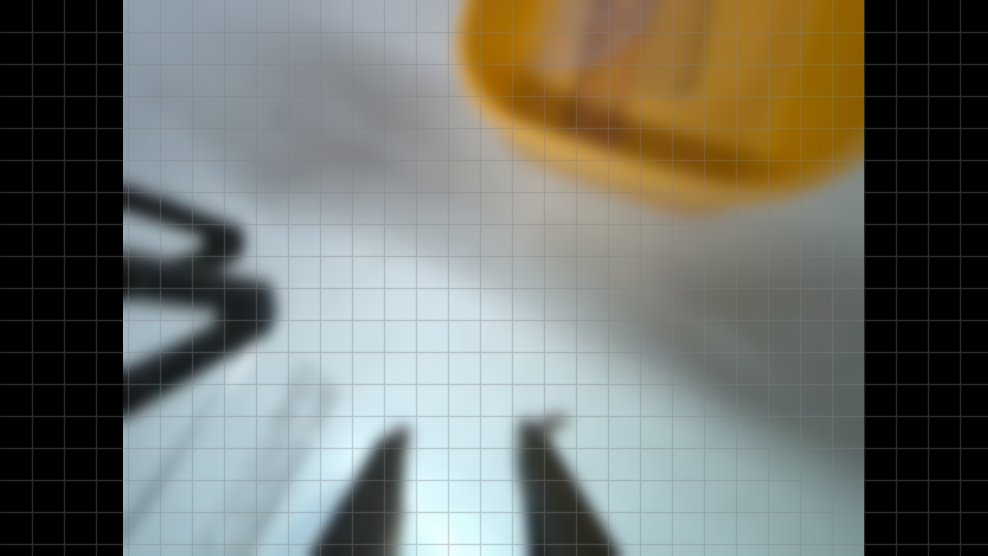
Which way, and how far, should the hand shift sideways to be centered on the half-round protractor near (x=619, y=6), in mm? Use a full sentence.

The sideways correction needed to align the end effector with the half-round protractor near (x=619, y=6) is 92 mm to the right.

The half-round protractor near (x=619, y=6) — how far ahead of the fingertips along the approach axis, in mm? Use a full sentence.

Along where the gripper points, the separation between its tips and the half-round protractor near (x=619, y=6) is 198 mm.

